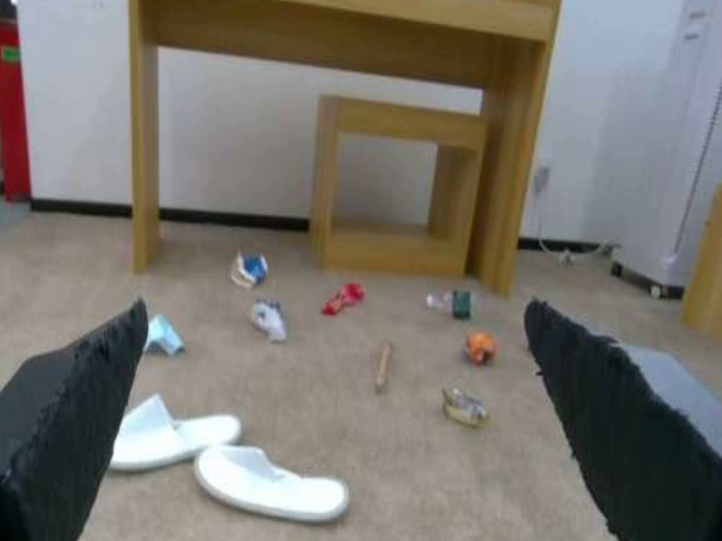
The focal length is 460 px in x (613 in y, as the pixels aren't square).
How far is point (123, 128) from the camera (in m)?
1.95
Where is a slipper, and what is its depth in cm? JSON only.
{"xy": [238, 476], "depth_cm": 74.6}
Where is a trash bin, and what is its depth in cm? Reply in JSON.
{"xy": [2, 32], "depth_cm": 193.0}
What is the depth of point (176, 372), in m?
1.04
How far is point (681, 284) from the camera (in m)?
1.86
